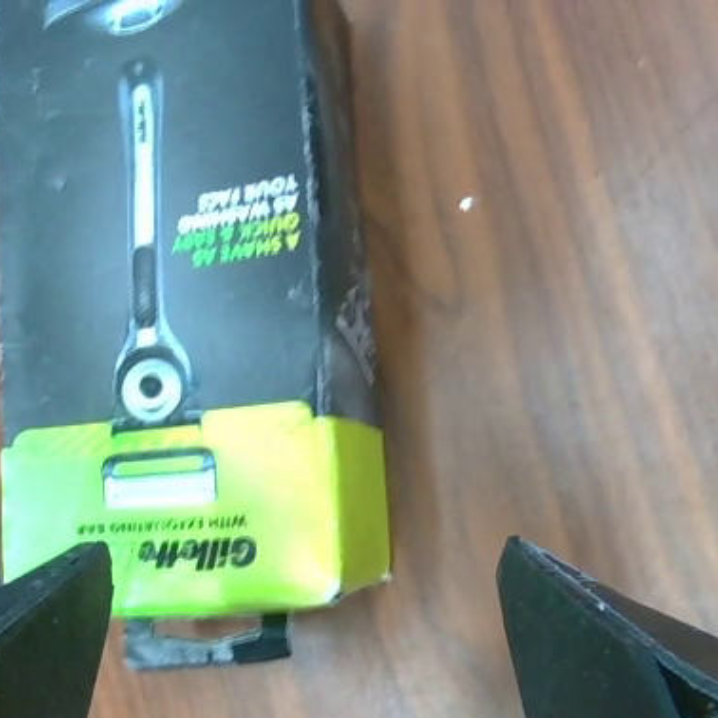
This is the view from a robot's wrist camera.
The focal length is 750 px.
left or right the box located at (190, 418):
Left.
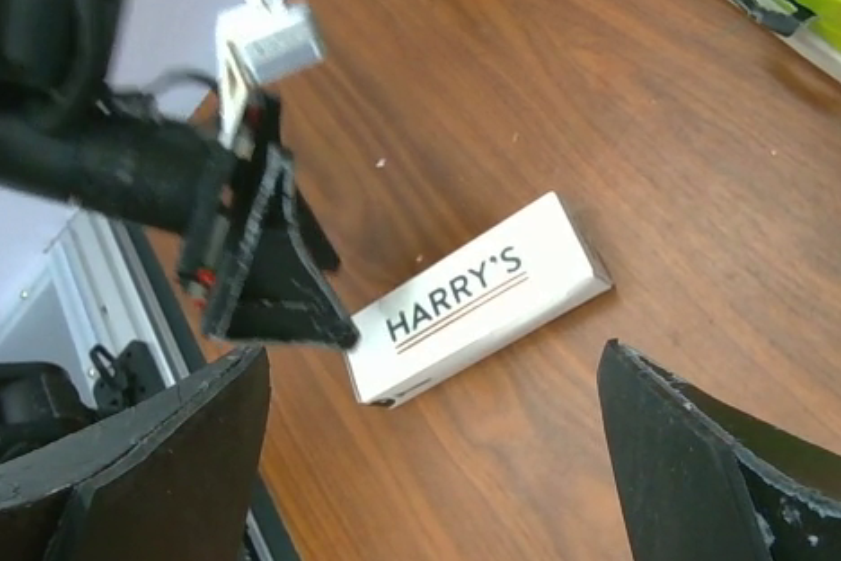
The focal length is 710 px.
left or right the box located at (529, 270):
Right.
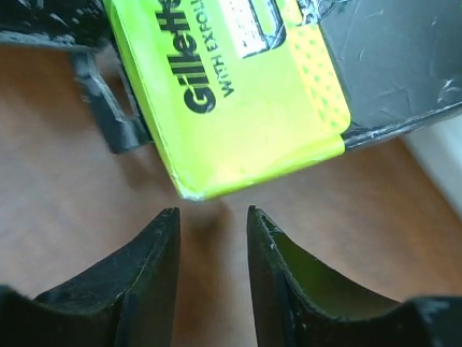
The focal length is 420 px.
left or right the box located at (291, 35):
Right.
